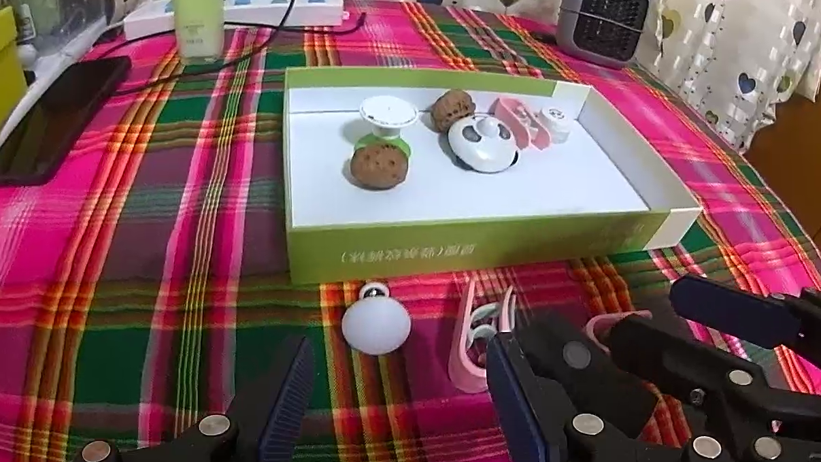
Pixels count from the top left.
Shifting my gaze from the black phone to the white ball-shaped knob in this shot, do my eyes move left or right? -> Right
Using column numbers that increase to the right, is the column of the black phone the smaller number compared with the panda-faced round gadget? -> Yes
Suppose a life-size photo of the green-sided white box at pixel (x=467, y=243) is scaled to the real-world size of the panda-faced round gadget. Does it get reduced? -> Yes
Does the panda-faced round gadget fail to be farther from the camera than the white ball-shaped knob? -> No
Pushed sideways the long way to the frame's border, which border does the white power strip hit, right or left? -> Right
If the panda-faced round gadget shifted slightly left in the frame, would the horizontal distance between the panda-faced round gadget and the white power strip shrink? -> Yes
